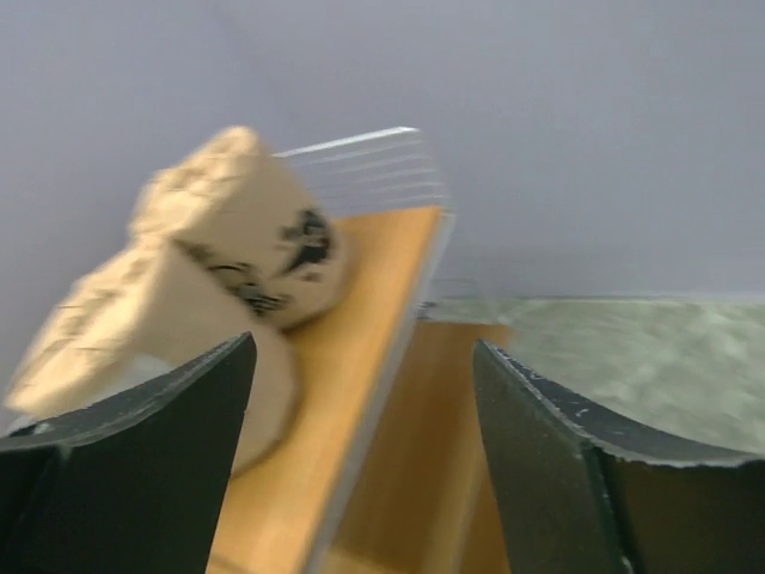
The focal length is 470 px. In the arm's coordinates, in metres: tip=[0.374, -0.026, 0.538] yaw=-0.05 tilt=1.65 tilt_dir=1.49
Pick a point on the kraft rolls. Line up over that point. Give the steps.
Kraft rolls: pixel (245, 233)
Where the gripper would land: (457, 477)
Offset right in the image ≈ -0.091 m
Offset up in the image ≈ 0.125 m
Image right, in the arm's axes = (cos(yaw), sin(yaw)) = (cos(-0.05), sin(-0.05)) = (0.999, -0.050)
Image up, in the arm's axes = (-sin(yaw), cos(yaw)) = (0.050, 0.999)
Move = offset right × image right + offset up × image up = -0.091 × (0.999, -0.050) + 0.125 × (0.050, 0.999) = (-0.085, 0.129) m
New position = tip + move = (0.374, -0.026) + (-0.085, 0.129) = (0.289, 0.103) m
Length of the move = √((-0.085)² + 0.129²) = 0.154 m
Lined up before moving (within 0.02 m)? 0.154 ≥ 0.02, so no
